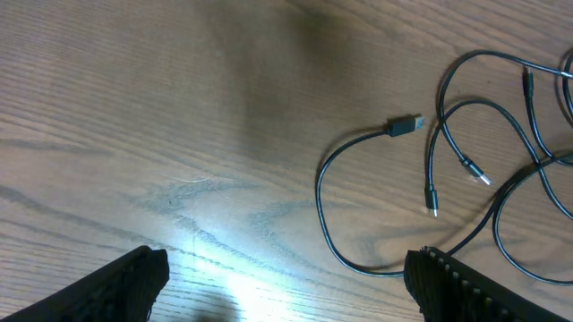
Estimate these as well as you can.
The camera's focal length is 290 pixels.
(1) From the camera, how far is pixel 130,221?
Solution: Approximately 10.7 inches
(2) Is pixel 73,125 or is pixel 448,157 the farther one from the camera?
Solution: Pixel 448,157
(3) At what distance from the camera does pixel 35,148 appear?
Solution: Approximately 10.4 inches
(4) How far away does pixel 307,261 sit from the point where this was shot?
Solution: Approximately 11.5 inches
(5) I need the actual distance from pixel 399,161 to pixel 35,148, not the on-screen one.
Solution: Approximately 13.9 inches
(6) What depth would a depth sensor at the camera report for pixel 399,161?
Solution: Approximately 12.1 inches
(7) Give me the depth of pixel 418,54.
Solution: Approximately 12.3 inches
(8) How far off is pixel 418,54 from pixel 130,221?
Solution: Approximately 13.4 inches
